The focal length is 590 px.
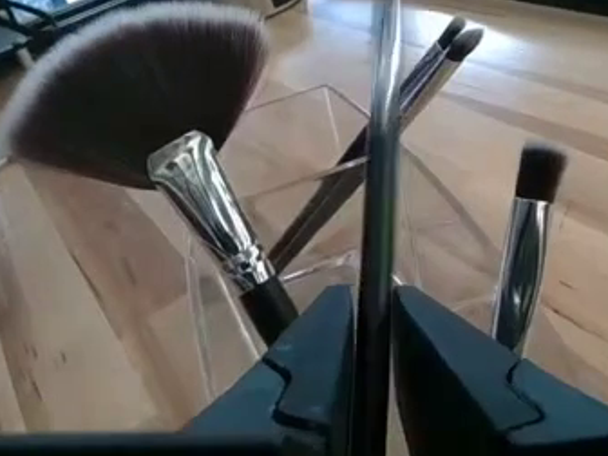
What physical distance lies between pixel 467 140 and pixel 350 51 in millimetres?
161

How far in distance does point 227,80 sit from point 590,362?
0.481 feet

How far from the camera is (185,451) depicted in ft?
0.115

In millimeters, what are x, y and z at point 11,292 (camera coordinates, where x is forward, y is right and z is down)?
(298, -146, 32)

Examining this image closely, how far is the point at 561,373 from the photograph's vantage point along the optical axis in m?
0.192

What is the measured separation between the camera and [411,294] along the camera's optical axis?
4.01 inches

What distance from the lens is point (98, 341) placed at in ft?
0.837

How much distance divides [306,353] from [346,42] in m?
0.406

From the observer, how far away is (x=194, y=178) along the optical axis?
0.154 m

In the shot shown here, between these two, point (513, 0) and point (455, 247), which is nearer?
point (455, 247)

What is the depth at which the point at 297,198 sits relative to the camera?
0.303 metres

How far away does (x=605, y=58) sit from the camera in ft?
1.119

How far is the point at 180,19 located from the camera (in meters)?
0.157

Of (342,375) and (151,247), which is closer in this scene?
(342,375)

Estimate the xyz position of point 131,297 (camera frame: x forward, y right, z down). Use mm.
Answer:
(273, -79, 32)

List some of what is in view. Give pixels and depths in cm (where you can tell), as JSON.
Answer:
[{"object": "thin dark makeup brush handle", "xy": [380, 152]}, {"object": "box", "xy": [313, 152], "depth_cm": 33.3}, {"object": "short flat-tipped brush", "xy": [525, 234], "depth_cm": 10.6}, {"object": "fan-headed brush", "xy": [136, 105], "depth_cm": 15.4}]

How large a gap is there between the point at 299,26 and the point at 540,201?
43.2 cm

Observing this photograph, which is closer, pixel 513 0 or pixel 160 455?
pixel 160 455
